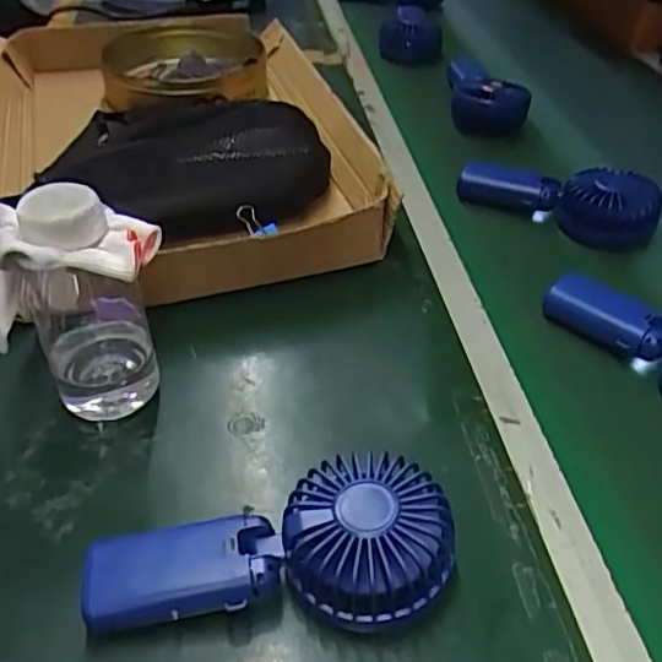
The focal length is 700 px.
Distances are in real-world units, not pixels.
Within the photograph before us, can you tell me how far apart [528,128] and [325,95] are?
0.25 metres

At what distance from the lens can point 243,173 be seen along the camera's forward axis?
62.2 centimetres

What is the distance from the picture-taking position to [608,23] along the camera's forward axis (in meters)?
1.30

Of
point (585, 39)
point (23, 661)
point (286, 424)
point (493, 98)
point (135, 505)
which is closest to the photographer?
point (23, 661)

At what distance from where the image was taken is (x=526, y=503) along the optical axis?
40.6cm

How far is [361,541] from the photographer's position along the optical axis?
0.33m

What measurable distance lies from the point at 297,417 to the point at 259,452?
3.9 centimetres

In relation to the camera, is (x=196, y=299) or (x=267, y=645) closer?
(x=267, y=645)

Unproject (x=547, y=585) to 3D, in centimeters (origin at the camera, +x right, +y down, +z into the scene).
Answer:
(11.3, 13.3, 36.5)

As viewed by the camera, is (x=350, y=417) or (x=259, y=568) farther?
(x=350, y=417)

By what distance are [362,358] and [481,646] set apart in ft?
0.71

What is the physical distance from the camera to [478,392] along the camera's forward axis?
1.542 feet

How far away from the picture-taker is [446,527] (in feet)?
1.13

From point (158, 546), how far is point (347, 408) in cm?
15.7

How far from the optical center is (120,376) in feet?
1.46

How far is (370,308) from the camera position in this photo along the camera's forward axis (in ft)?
1.79

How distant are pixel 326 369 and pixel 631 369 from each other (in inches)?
9.28

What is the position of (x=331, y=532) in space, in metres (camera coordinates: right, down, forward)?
(0.000, 0.098, 0.339)

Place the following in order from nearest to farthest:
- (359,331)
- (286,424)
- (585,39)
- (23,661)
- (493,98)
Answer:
(23,661)
(286,424)
(359,331)
(493,98)
(585,39)

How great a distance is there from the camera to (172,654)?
336 mm

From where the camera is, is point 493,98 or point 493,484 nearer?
point 493,484

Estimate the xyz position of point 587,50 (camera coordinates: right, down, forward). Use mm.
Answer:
(496, -541, 1348)

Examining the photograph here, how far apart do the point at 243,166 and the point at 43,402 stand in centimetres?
27.7
